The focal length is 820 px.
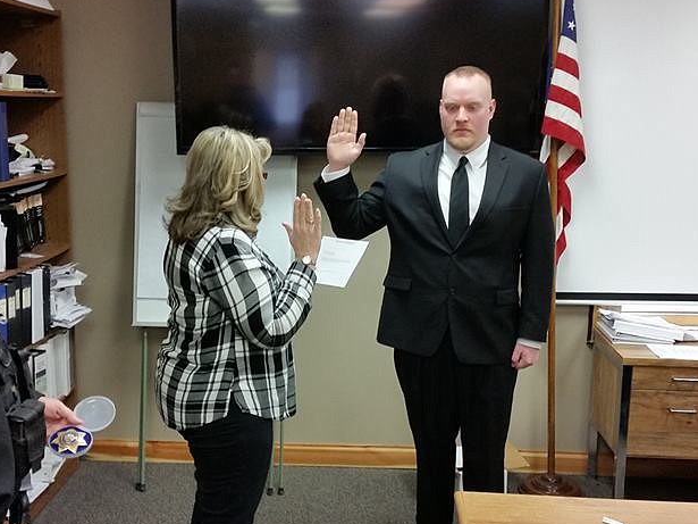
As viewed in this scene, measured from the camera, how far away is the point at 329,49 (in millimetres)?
3184

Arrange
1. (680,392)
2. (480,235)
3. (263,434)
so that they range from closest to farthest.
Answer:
1. (263,434)
2. (480,235)
3. (680,392)

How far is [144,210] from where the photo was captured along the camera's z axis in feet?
11.0

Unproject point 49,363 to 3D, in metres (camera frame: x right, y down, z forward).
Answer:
(-1.19, 0.40, 3.23)

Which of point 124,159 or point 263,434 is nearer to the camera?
point 263,434

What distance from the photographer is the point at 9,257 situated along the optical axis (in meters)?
2.91

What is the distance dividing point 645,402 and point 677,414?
0.12 meters

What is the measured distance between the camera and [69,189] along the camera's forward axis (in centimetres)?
346

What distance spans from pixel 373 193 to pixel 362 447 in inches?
55.4

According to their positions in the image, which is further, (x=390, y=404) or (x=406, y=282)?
(x=390, y=404)

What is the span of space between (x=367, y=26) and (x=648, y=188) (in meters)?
1.32

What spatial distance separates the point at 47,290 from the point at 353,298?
124 centimetres

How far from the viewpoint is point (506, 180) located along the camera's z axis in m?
2.54

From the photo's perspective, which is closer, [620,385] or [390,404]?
[620,385]

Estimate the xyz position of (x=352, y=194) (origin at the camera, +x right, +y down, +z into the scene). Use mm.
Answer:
(10, -208, 2554)

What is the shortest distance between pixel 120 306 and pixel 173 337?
5.07ft

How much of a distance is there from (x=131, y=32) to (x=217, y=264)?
1.83m

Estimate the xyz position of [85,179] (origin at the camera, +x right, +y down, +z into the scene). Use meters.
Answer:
(-1.11, -0.35, 3.45)

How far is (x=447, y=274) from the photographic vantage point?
254cm

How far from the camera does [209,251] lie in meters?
1.90

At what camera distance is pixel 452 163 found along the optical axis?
260cm

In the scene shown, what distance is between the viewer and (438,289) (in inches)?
100

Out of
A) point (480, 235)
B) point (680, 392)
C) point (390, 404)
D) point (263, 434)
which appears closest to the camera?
point (263, 434)
